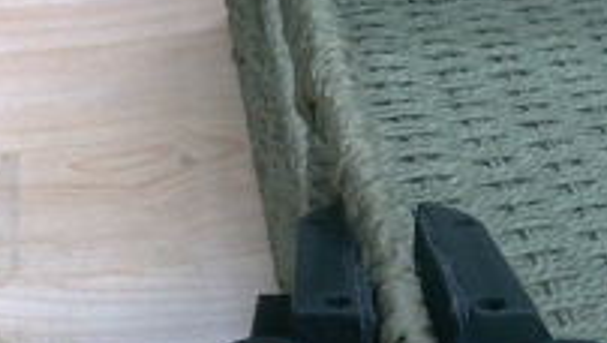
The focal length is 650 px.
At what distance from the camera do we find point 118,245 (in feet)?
0.71

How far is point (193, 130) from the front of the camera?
0.25 m

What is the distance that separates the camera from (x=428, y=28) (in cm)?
27.8

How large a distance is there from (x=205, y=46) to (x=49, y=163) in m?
0.08

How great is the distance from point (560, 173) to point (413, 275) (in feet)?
0.52

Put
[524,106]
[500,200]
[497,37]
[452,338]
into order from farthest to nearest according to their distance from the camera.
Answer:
[497,37] > [524,106] > [500,200] > [452,338]

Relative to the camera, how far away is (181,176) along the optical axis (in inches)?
9.30

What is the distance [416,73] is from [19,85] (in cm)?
15.6

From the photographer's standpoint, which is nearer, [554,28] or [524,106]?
[524,106]

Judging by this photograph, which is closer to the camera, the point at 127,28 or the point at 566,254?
the point at 566,254

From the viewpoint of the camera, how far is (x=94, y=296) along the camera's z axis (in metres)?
0.20

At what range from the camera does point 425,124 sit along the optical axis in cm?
24.4

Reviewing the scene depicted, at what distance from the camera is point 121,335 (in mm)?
195

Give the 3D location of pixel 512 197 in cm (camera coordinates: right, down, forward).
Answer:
(7.2, 0.9, 22.3)

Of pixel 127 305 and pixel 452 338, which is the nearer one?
pixel 452 338

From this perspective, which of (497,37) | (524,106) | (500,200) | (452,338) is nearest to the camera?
(452,338)

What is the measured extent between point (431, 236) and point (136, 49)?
8.30 inches

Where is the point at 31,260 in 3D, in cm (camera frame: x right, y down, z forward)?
(-8.8, 2.9, 21.2)

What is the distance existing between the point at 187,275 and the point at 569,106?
0.514 feet

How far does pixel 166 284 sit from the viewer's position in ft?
0.68

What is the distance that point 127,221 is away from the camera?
0.22 meters

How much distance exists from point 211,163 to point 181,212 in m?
0.02

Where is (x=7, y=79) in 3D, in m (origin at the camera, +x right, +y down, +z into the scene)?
(-0.116, -0.035, 0.265)
